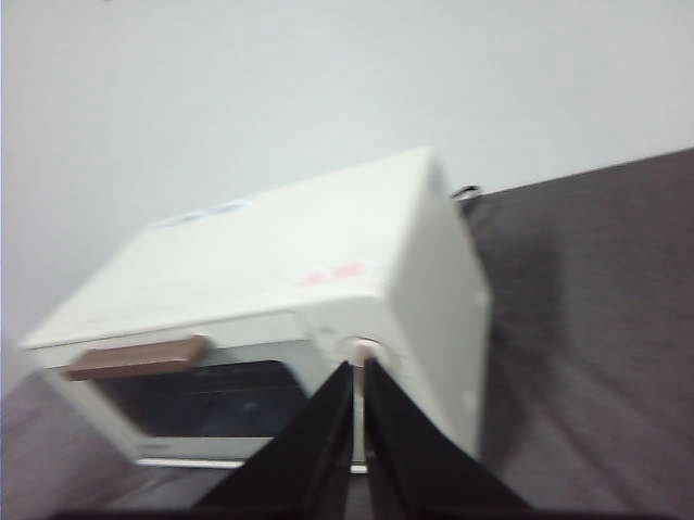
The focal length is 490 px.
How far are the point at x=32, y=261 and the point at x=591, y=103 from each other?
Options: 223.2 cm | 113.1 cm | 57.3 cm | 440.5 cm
113.1 cm
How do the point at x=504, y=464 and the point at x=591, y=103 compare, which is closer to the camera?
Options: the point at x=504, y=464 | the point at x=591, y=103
the point at x=504, y=464
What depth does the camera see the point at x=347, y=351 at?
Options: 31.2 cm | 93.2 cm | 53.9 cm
31.2 cm
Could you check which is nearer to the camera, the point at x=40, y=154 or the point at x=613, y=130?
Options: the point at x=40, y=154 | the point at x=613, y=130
the point at x=613, y=130
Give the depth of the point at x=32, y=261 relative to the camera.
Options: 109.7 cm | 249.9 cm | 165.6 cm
109.7 cm
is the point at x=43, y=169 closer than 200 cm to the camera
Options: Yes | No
Yes
